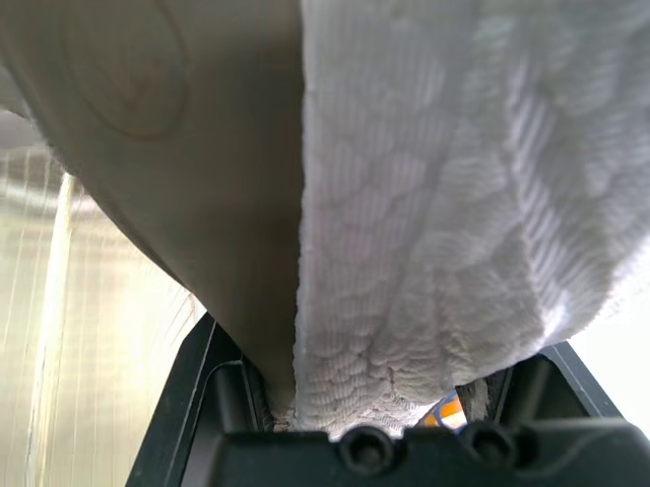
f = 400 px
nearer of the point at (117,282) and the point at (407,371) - The point at (407,371)
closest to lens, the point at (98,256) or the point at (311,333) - The point at (311,333)
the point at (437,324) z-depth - 65 mm
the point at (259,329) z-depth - 68 mm
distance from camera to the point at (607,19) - 50 mm
